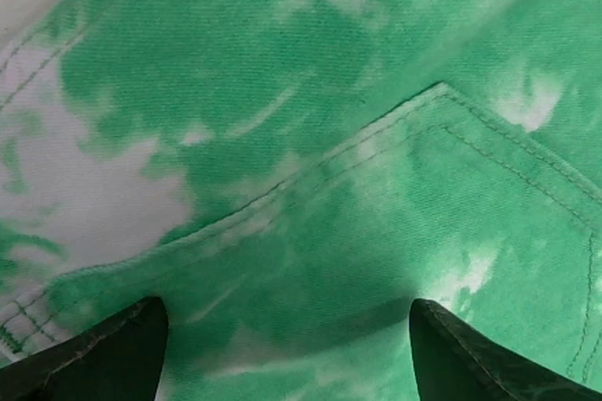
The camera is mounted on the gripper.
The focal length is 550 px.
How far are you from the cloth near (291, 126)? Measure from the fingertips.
That's about 5.2 cm.
